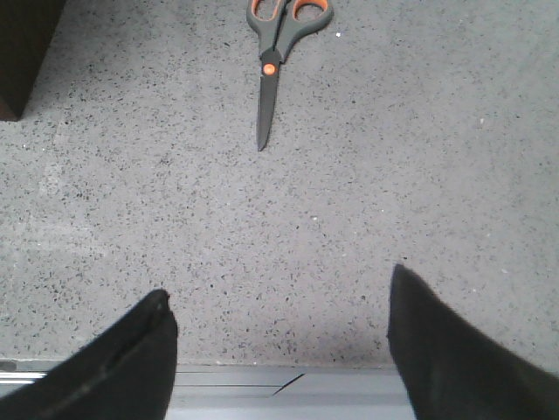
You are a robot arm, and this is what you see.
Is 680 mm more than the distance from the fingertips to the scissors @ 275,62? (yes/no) yes
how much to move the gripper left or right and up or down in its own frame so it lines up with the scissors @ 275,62 left 6 mm; up 51 mm
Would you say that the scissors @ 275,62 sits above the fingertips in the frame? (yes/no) yes
